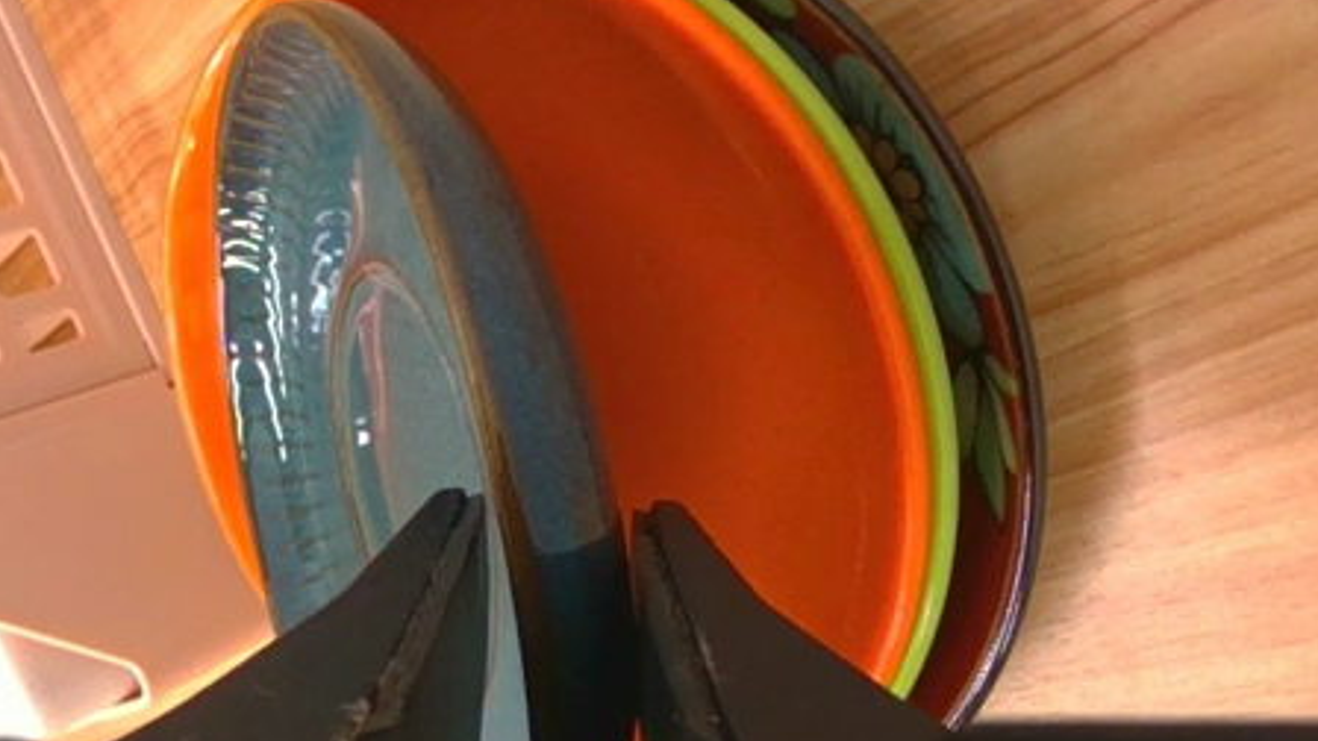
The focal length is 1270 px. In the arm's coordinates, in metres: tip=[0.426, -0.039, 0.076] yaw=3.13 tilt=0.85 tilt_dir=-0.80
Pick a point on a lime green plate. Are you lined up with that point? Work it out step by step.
Lime green plate: at (934, 380)
Going straight down, the gripper lands at: (712, 435)
Offset right in the image ≈ 0.033 m
Offset up in the image ≈ 0.016 m
Image right, in the arm's axes = (cos(yaw), sin(yaw)) = (cos(3.13), sin(3.13)) = (-1.000, 0.012)
Image up, in the arm's axes = (-sin(yaw), cos(yaw)) = (-0.012, -1.000)
Move = offset right · image right + offset up · image up = 0.033 · (-1.000, 0.012) + 0.016 · (-0.012, -1.000) = (-0.033, -0.016) m
Goal = tip + move = (0.426, -0.039) + (-0.033, -0.016) = (0.393, -0.055) m
Length of the move = √((-0.033)² + (-0.016)²) = 0.037 m
Lined up (within 0.02 m)? 0.037 ≥ 0.02, so no
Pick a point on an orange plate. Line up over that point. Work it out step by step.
Orange plate: at (701, 260)
Going straight down, the gripper lands at: (712, 435)
Offset right in the image ≈ -0.002 m
Offset up in the image ≈ 0.025 m
Image right, in the arm's axes = (cos(yaw), sin(yaw)) = (cos(3.13), sin(3.13)) = (-1.000, 0.012)
Image up, in the arm's axes = (-sin(yaw), cos(yaw)) = (-0.012, -1.000)
Move = offset right · image right + offset up · image up = -0.002 · (-1.000, 0.012) + 0.025 · (-0.012, -1.000) = (0.002, -0.025) m
Goal = tip + move = (0.426, -0.039) + (0.002, -0.025) = (0.428, -0.064) m
Length of the move = √(0.002² + (-0.025)²) = 0.025 m
Lined up to begin with (within 0.02 m)? 0.025 ≥ 0.02, so no
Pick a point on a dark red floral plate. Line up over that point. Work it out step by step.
Dark red floral plate: at (972, 289)
Going straight down, the gripper lands at: (712, 435)
Offset right in the image ≈ 0.033 m
Offset up in the image ≈ 0.025 m
Image right, in the arm's axes = (cos(yaw), sin(yaw)) = (cos(3.13), sin(3.13)) = (-1.000, 0.012)
Image up, in the arm's axes = (-sin(yaw), cos(yaw)) = (-0.012, -1.000)
Move = offset right · image right + offset up · image up = 0.033 · (-1.000, 0.012) + 0.025 · (-0.012, -1.000) = (-0.033, -0.025) m
Goal = tip + move = (0.426, -0.039) + (-0.033, -0.025) = (0.393, -0.064) m
Length of the move = √((-0.033)² + (-0.025)²) = 0.041 m
Lined up to begin with (within 0.02 m)? 0.041 ≥ 0.02, so no
